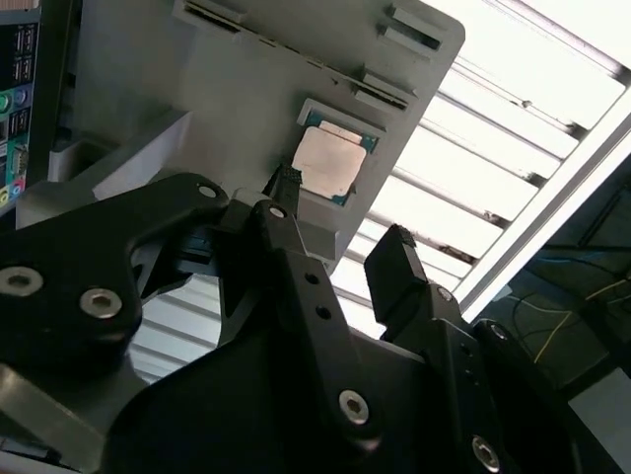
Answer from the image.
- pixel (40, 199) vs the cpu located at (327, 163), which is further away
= cpu located at (327, 163)
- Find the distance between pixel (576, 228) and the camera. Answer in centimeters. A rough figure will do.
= 118
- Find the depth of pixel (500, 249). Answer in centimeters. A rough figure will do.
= 31
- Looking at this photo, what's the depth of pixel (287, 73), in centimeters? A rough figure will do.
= 25
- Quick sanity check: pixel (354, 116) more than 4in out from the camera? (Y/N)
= Y
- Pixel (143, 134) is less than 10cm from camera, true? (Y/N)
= N
